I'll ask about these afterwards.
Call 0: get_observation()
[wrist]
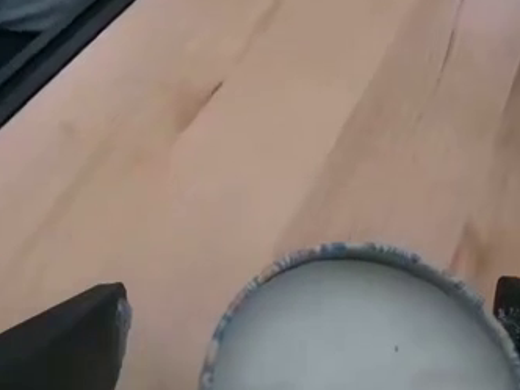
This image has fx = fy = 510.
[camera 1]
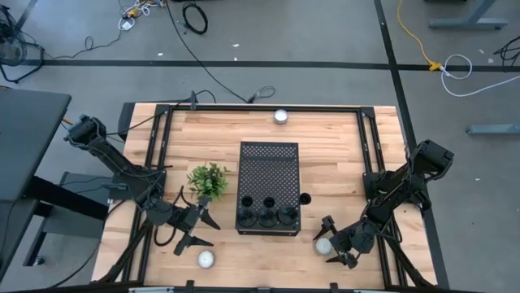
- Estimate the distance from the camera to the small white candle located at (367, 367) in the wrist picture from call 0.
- 9cm
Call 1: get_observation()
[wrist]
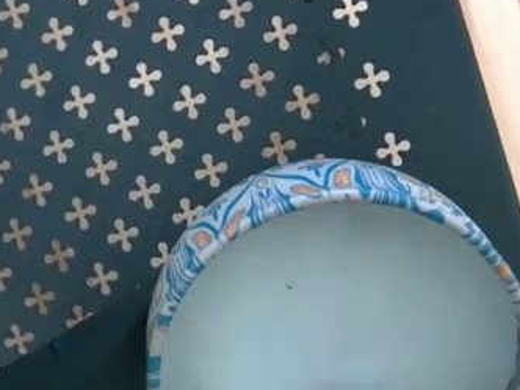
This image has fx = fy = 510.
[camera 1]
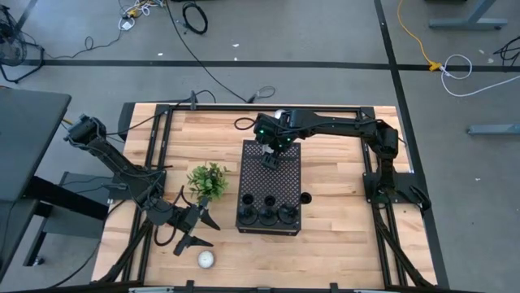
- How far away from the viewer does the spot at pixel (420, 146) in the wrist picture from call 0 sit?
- 16cm
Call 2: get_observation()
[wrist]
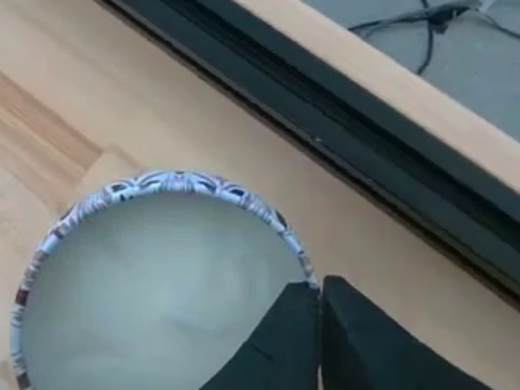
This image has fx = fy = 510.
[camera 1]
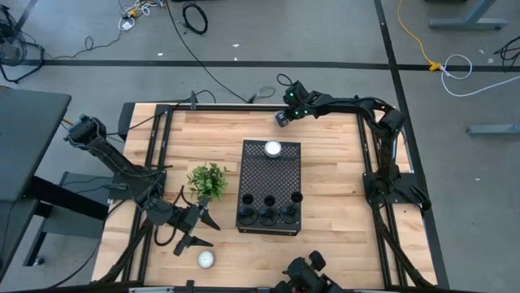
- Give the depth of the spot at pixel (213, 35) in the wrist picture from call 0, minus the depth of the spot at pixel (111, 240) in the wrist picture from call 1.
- 8cm
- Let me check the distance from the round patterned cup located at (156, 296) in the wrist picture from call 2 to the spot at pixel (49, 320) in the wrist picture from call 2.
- 2cm
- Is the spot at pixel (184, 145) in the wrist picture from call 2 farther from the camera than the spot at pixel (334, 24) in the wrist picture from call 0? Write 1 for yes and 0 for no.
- 0
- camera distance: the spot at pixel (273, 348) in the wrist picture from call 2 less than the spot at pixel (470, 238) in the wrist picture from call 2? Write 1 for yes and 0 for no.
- 1
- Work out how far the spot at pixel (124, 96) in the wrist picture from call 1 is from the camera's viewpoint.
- 11cm
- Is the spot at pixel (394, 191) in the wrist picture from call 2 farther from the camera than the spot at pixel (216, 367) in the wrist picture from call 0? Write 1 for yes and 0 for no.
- 1
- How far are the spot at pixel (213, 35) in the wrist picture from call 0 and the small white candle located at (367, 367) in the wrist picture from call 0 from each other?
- 14cm
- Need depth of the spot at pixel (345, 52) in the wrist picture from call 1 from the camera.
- 11cm
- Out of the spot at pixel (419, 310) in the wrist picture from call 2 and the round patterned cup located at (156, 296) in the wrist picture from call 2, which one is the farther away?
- the spot at pixel (419, 310) in the wrist picture from call 2
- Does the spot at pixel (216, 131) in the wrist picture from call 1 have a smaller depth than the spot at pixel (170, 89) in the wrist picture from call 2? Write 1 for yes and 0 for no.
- 1
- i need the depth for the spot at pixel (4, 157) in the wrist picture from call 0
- 16cm
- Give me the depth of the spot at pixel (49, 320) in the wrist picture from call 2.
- 11cm
